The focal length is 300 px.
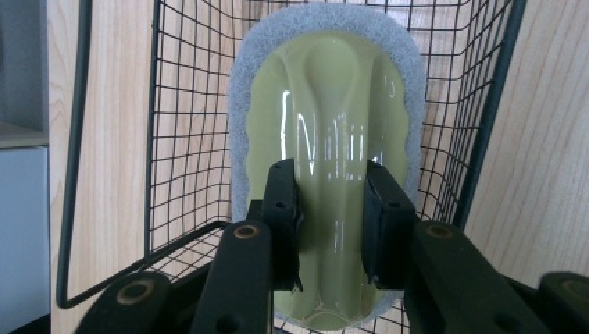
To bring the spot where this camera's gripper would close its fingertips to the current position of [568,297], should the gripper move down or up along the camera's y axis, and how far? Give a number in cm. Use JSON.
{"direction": "down", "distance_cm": 1.7}

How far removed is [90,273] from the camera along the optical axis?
311 millimetres

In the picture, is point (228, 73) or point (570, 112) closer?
point (570, 112)

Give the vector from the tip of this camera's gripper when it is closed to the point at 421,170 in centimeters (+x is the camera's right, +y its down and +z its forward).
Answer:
(6.8, -0.6, 6.9)

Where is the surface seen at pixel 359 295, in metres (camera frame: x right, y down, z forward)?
(0.020, 0.039, 0.092)

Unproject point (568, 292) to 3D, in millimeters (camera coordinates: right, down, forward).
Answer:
(51, 24, 56)

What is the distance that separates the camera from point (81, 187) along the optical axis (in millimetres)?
296

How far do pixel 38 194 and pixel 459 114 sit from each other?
1440mm

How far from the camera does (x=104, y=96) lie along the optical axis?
10.51 inches

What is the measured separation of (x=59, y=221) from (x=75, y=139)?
0.281 metres

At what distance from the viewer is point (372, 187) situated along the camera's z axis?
0.086 m

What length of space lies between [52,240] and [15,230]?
1.094m

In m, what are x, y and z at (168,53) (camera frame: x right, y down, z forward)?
(-0.098, -0.088, 0.233)

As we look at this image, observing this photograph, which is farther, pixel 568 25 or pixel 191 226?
pixel 191 226

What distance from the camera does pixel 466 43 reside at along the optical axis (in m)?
0.164

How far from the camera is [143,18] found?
0.239 meters

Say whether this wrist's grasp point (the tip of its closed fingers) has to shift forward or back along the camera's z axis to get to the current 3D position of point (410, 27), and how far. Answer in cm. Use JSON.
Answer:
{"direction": "forward", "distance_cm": 5.8}

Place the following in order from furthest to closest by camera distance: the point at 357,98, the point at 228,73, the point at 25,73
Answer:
the point at 25,73 → the point at 228,73 → the point at 357,98

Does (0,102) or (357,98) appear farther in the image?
(0,102)

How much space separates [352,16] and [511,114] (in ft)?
0.378

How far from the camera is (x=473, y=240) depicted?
17.7cm

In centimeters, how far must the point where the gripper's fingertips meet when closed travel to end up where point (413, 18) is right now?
12.3

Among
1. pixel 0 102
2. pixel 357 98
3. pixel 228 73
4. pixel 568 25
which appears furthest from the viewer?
pixel 0 102

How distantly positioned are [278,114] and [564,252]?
0.176m

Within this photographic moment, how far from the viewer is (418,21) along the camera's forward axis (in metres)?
0.170

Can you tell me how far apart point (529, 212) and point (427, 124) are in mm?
73

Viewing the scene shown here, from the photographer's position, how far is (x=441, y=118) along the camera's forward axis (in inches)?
6.85
